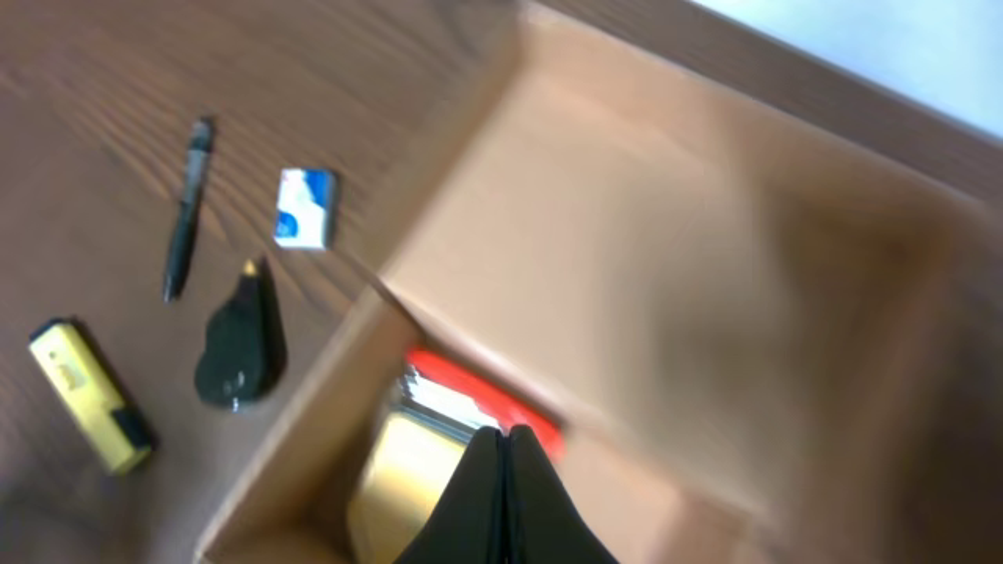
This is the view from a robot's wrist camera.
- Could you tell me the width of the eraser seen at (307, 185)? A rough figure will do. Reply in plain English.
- In reality, the eraser seen at (307, 185) is 36 mm wide.
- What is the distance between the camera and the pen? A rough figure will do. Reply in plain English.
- From the viewpoint of this photo, the pen is 350 mm away.
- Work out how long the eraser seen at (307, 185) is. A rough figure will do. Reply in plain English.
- In real life, the eraser seen at (307, 185) is about 56 mm long.
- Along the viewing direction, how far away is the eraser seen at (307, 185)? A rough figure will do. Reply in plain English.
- The distance from the camera to the eraser seen at (307, 185) is 344 mm.
